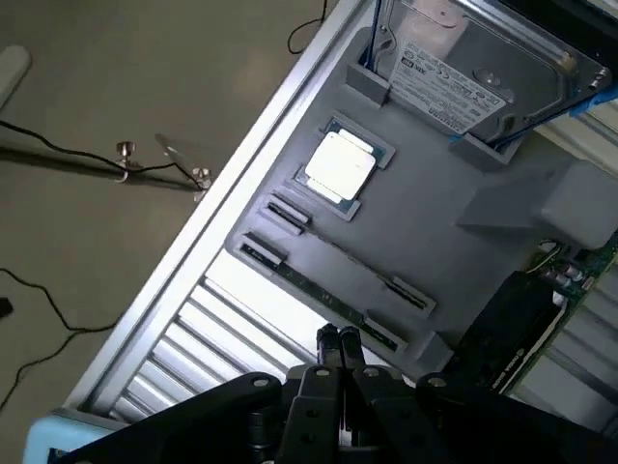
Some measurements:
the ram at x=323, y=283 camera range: 29.7 centimeters
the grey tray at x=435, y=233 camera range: 28.9 centimeters
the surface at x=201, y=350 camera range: 31.6 centimeters
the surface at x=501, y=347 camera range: 22.6 centimeters
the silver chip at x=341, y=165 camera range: 28.0 centimeters
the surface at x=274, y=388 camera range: 10.3 centimeters
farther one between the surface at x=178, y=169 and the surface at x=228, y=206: the surface at x=178, y=169
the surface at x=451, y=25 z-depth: 16.3 centimeters
